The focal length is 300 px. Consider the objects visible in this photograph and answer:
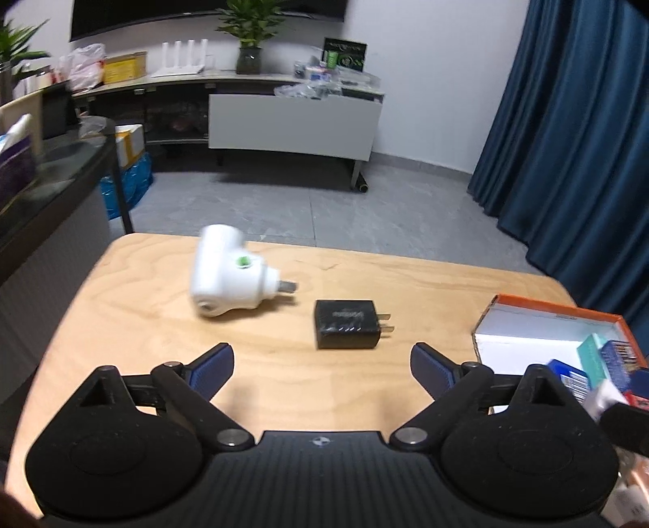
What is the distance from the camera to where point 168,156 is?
126.2 centimetres

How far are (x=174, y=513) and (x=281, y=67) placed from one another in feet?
5.195

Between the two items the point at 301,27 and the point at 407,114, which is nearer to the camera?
the point at 301,27

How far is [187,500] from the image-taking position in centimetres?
3.8

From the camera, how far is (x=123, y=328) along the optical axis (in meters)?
0.199

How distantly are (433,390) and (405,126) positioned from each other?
1646 mm

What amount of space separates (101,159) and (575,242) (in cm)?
143.7

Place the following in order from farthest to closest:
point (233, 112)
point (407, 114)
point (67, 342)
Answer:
point (407, 114), point (233, 112), point (67, 342)

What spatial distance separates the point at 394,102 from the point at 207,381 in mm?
1624

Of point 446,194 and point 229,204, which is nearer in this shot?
point 229,204

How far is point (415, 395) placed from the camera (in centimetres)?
20.2

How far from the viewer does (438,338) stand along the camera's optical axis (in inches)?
9.62

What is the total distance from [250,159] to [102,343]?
135.6 cm

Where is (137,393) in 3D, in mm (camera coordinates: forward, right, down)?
(85, -64, 40)

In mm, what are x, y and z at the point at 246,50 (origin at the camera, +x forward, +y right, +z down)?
(940, -310, -917)

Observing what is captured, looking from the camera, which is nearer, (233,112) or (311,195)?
(233,112)

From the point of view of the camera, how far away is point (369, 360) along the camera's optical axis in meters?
0.221

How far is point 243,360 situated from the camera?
20.3cm

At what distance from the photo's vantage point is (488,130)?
1.419 m

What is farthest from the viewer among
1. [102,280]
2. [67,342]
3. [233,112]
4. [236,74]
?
[236,74]

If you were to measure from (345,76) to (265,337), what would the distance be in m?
1.286

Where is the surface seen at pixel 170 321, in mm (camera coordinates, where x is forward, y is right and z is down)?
(214, -119, 34)

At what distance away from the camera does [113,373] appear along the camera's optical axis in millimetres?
81
